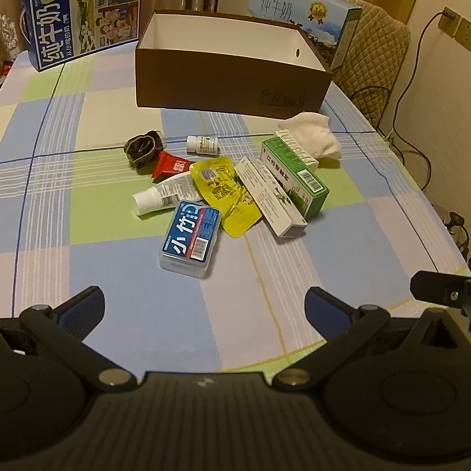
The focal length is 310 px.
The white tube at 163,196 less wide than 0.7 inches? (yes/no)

No.

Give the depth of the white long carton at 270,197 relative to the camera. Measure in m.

Roughly 0.39 meters.

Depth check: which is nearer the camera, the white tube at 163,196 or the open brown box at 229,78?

The white tube is closest.

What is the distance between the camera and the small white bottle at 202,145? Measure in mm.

The depth is 456 millimeters.

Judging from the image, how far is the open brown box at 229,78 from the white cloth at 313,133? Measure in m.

Estimated: 0.17 meters.

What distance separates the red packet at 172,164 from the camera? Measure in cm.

Roughly 42 centimeters.

